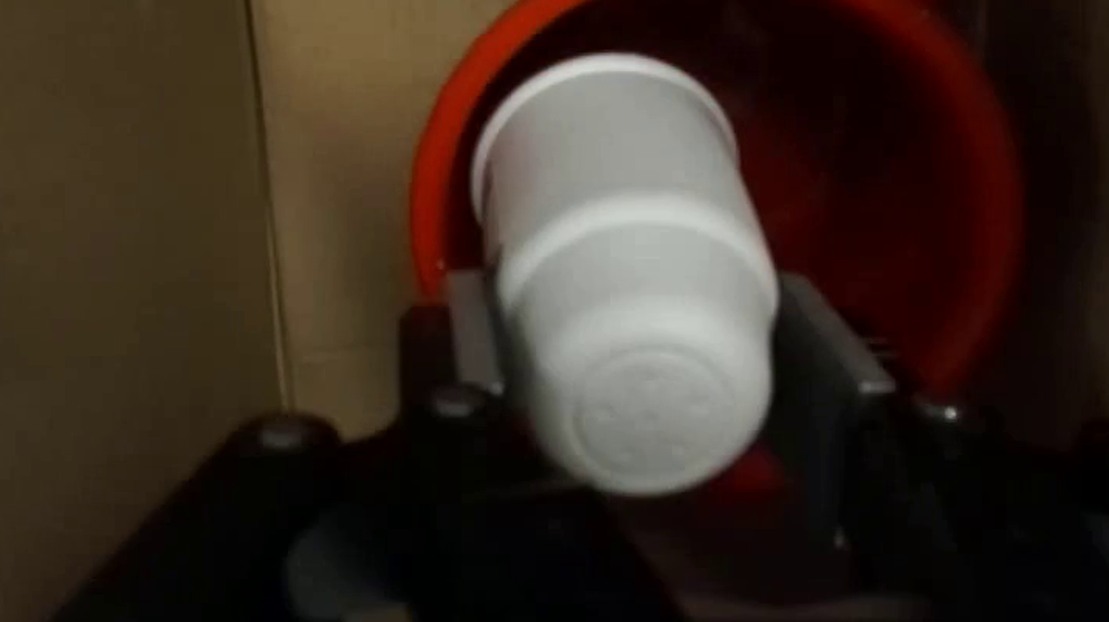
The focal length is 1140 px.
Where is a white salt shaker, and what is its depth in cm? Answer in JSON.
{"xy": [637, 266], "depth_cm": 14.1}
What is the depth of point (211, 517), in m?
0.10
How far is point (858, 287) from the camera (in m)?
0.22
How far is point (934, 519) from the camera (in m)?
0.11
